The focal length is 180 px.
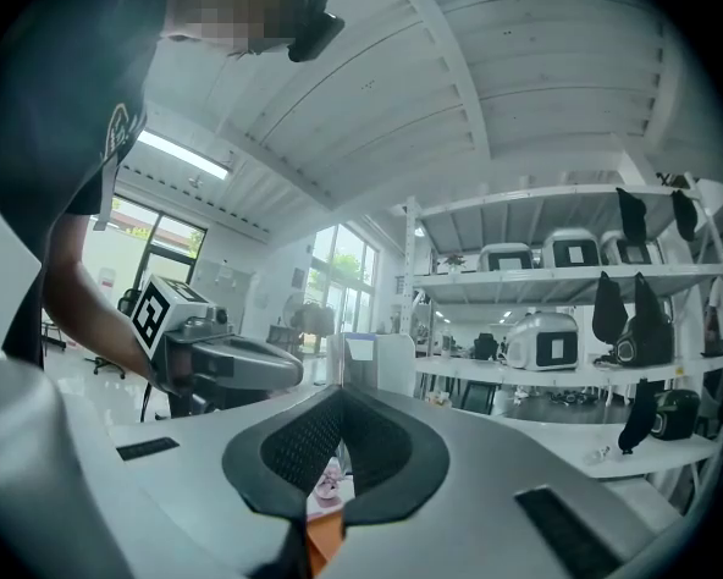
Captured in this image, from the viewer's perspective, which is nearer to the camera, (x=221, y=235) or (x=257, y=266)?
(x=221, y=235)

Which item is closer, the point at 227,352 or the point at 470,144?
the point at 227,352

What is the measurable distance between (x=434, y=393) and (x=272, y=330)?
3.057 meters

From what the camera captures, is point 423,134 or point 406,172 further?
point 406,172

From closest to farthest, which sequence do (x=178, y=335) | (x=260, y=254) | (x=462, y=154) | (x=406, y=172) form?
(x=178, y=335)
(x=462, y=154)
(x=406, y=172)
(x=260, y=254)

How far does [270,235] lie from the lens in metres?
3.370

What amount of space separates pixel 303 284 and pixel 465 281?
3.741m

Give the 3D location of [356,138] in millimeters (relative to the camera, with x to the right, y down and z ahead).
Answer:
(-33, -1442, 1487)

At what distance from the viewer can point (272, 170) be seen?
1.668 metres

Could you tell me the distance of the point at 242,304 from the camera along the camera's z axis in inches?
106.34

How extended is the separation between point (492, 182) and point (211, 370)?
7.429 ft

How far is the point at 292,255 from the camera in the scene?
12.733 feet

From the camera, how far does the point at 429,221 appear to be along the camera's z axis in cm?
107.6

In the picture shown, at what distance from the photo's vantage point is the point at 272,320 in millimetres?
3298

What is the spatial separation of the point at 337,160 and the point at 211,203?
7.656 ft

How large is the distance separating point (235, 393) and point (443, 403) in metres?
1.322

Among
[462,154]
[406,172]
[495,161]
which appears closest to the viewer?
[495,161]

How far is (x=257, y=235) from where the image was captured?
3.161 meters

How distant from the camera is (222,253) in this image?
2714mm

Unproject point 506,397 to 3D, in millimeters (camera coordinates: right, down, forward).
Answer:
(2322, 1692, 2287)

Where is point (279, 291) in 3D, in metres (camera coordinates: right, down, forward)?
(-1.670, 0.035, 3.537)

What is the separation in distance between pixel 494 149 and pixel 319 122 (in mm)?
1605

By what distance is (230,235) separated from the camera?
282.3 centimetres
